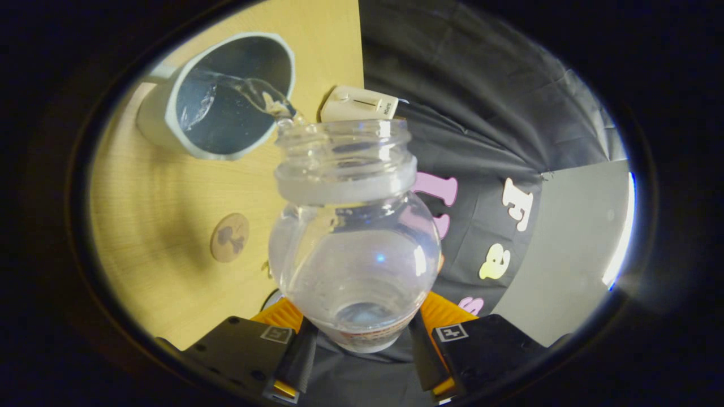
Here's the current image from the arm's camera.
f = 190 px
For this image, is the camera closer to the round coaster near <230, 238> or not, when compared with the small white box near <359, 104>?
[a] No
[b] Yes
[b] Yes
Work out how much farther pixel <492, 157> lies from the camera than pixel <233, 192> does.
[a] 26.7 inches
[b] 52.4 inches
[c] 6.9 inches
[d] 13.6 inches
[a] 26.7 inches
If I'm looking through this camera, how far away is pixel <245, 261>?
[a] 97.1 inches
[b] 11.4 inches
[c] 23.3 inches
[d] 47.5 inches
[b] 11.4 inches
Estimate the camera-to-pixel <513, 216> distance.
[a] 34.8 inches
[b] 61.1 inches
[a] 34.8 inches
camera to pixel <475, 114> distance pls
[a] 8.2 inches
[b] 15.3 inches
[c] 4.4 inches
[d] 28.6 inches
[d] 28.6 inches
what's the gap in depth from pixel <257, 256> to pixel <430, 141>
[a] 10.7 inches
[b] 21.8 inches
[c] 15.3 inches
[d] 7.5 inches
[b] 21.8 inches
